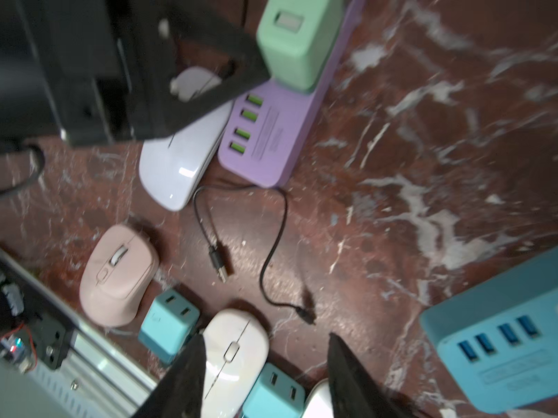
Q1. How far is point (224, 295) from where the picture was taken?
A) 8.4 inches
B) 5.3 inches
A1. A

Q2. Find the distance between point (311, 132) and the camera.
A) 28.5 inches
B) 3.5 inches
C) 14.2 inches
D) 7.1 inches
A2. D

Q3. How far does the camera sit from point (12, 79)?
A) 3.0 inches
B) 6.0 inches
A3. A

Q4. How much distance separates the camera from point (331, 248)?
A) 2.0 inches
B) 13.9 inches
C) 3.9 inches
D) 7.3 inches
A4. D

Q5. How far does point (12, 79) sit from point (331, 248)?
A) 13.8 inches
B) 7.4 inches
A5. B

